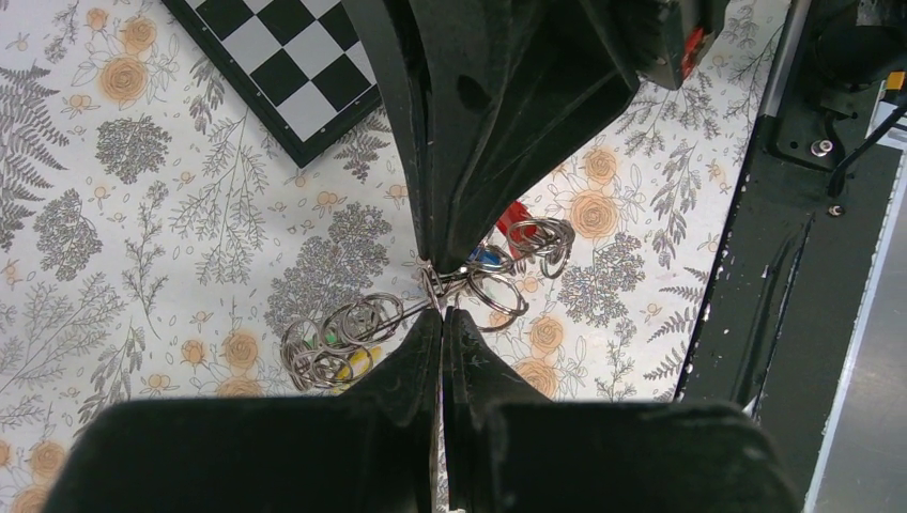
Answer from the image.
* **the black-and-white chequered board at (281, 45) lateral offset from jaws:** Left 14cm.
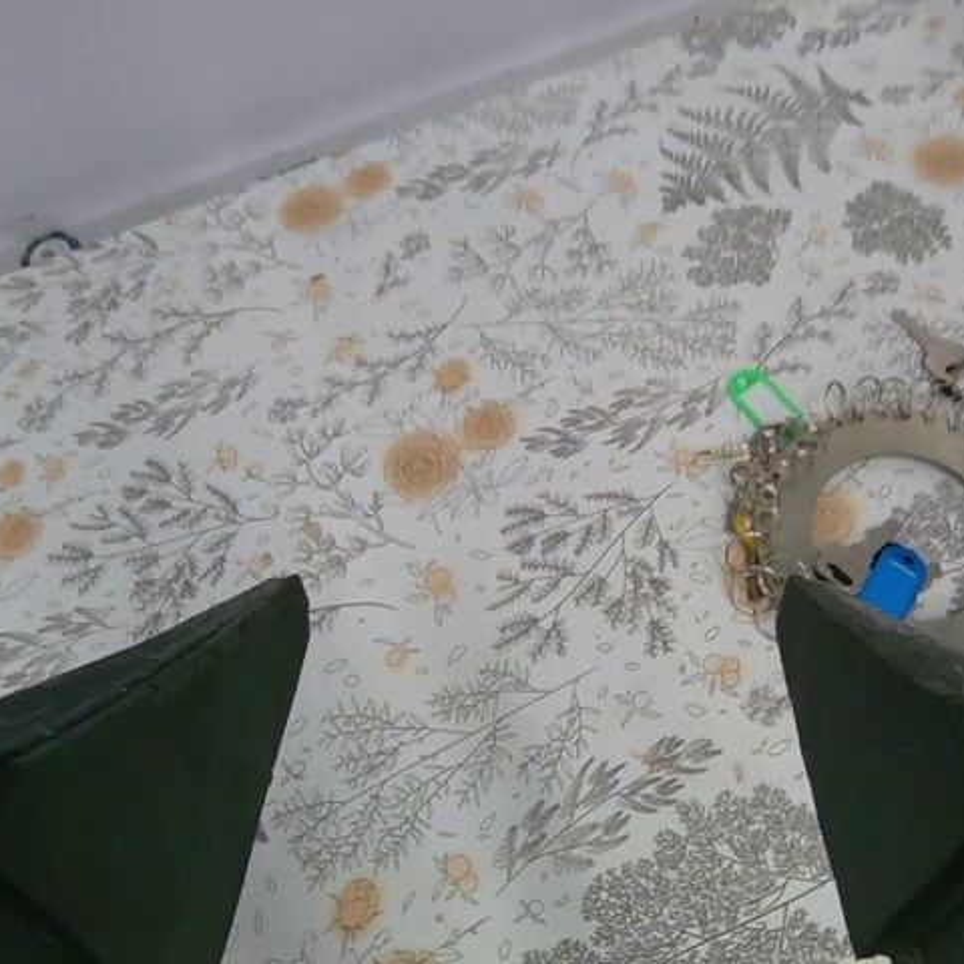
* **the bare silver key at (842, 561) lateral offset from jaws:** Right 14cm.
